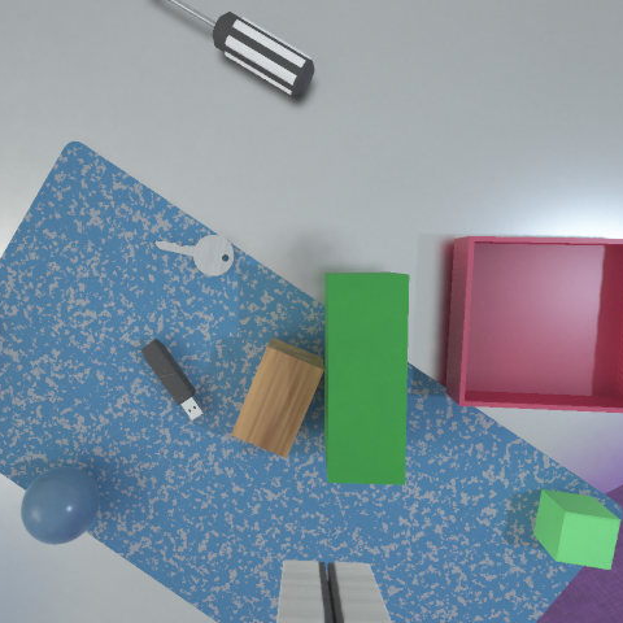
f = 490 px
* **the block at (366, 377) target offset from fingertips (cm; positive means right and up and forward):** [3.0, 1.5, 13.3]
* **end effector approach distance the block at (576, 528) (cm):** 15.4
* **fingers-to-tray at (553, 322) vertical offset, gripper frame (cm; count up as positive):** 3.6
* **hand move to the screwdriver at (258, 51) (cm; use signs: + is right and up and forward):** [-2.3, 17.9, 16.9]
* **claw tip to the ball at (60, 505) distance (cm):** 21.4
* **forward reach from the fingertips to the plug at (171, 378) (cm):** 18.1
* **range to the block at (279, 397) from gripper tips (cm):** 15.6
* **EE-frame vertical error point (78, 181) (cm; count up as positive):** 11.7
